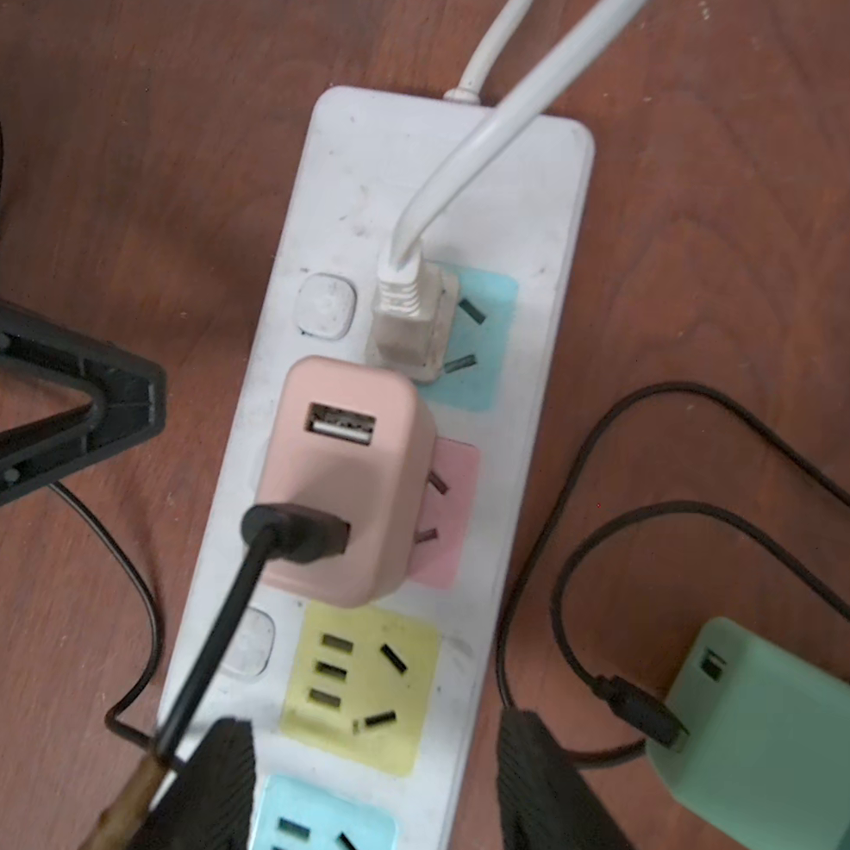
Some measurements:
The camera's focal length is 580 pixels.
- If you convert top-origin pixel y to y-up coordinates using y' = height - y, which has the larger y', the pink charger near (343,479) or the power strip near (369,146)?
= the power strip
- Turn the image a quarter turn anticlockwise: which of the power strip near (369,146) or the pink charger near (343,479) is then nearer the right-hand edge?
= the pink charger
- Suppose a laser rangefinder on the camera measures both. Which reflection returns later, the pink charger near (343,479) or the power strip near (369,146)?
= the power strip
